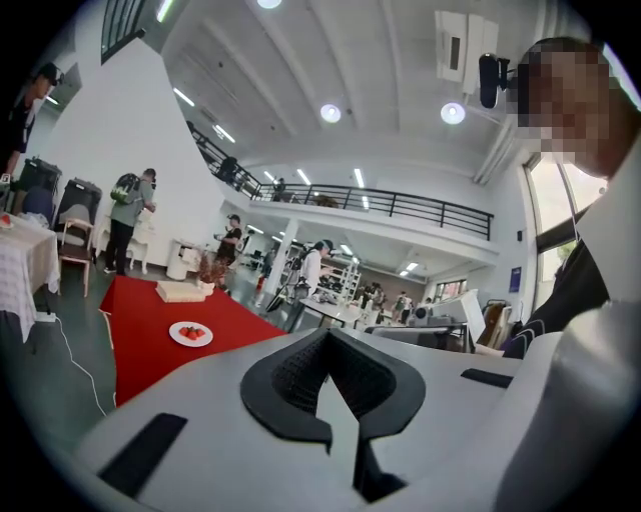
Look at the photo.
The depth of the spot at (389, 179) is 3.987 metres.
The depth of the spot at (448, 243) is 2.816 metres.
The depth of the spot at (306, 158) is 4.740 metres.
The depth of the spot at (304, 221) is 4.134 metres.
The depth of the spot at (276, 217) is 4.571 metres.
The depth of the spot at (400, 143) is 3.549 metres.
